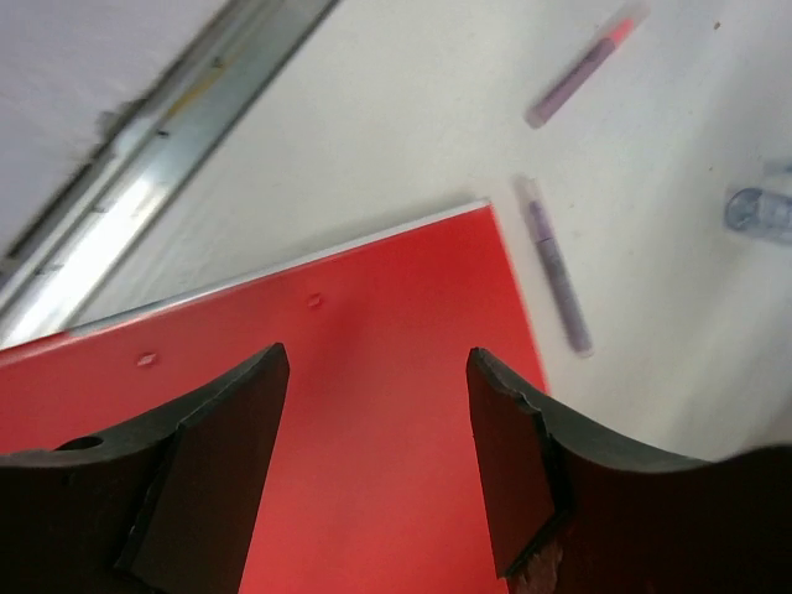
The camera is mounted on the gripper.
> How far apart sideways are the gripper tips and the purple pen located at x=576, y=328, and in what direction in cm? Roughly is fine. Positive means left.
-12
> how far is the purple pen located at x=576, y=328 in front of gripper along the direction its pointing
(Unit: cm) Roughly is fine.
11
